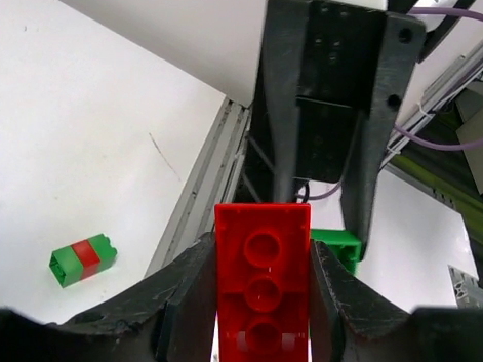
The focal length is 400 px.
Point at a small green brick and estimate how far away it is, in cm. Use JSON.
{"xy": [67, 267], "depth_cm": 41.8}
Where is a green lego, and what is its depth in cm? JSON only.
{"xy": [345, 244], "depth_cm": 18.0}
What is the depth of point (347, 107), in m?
0.225
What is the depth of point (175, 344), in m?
0.086
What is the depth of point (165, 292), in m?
0.091
